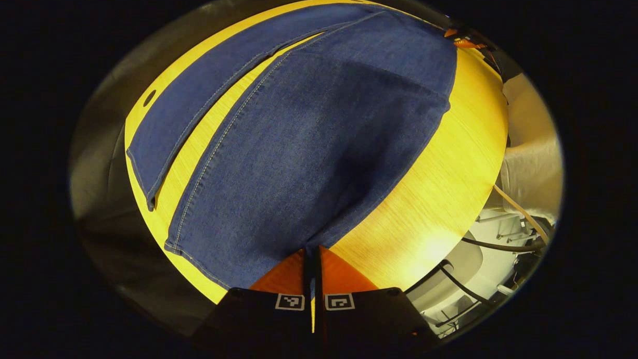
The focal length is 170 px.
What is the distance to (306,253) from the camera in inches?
4.90

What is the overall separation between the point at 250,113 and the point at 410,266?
243mm

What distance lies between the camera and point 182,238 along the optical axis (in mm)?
150

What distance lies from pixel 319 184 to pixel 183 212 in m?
0.175

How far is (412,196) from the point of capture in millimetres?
132

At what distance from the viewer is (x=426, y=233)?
0.127 metres

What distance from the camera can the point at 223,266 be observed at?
14.3 cm

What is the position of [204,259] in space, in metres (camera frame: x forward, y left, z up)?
(0.145, 0.140, -0.111)

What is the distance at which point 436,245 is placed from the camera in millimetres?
124

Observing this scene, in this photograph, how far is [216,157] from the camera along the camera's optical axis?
6.08 inches

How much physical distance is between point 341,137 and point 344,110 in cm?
3.2

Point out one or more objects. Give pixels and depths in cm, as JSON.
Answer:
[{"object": "jeans", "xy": [304, 149], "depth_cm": 14.3}]

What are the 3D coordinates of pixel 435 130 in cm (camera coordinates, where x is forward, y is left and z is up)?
(13.1, -11.8, 5.6)

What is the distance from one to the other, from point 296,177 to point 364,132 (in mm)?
75

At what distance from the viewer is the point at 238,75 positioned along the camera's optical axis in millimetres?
164
